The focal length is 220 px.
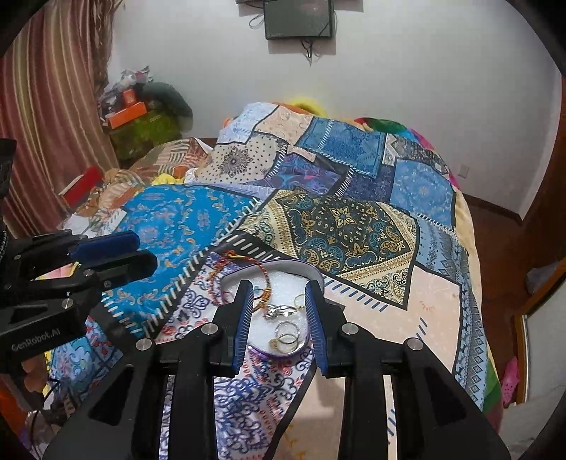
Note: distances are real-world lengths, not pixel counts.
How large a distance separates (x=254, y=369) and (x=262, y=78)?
152.3cm

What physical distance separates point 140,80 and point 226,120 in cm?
120.1

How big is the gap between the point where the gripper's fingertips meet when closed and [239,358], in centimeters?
5.9

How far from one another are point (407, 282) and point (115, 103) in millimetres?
1918

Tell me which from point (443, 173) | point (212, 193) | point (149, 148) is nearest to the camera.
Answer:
point (212, 193)

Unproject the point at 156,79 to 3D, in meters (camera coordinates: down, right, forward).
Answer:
(-1.308, -1.011, 1.295)

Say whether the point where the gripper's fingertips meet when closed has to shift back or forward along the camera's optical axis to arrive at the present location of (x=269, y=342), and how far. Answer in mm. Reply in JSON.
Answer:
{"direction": "forward", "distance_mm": 43}

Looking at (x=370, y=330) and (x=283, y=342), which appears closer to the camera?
(x=283, y=342)

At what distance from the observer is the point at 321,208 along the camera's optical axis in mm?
289

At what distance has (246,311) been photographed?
0.095 meters

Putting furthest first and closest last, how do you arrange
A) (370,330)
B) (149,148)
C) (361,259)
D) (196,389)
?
(149,148), (361,259), (370,330), (196,389)

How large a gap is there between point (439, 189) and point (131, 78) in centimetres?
195.1

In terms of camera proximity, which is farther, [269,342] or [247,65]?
[247,65]

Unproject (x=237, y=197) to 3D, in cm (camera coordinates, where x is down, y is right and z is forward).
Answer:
(-5.7, -6.0, 33.5)

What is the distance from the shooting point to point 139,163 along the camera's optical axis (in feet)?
3.294

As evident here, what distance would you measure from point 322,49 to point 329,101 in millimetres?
359

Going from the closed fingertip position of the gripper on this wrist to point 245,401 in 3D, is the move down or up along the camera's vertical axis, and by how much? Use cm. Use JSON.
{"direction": "down", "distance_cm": 10.0}

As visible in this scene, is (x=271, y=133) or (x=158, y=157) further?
(x=158, y=157)

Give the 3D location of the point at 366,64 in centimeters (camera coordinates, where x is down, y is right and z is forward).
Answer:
(-100.1, 53.6, 91.4)

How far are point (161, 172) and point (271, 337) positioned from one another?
3.209 feet

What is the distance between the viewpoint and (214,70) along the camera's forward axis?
118.9cm

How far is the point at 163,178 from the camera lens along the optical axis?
62.1 cm

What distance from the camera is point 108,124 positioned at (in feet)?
3.700

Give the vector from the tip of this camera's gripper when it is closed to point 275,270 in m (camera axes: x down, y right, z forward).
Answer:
(0.000, -0.002, 0.094)

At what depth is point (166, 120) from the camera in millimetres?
1369

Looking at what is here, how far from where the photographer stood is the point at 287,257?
0.873 feet

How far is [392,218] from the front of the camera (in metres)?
0.296
